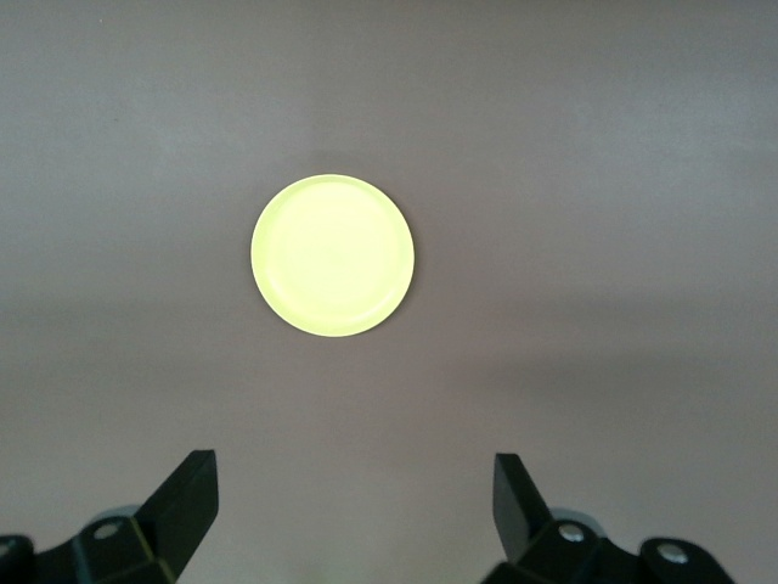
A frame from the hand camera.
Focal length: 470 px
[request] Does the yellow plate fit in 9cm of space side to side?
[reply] no
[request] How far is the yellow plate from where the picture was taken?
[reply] 54.2cm
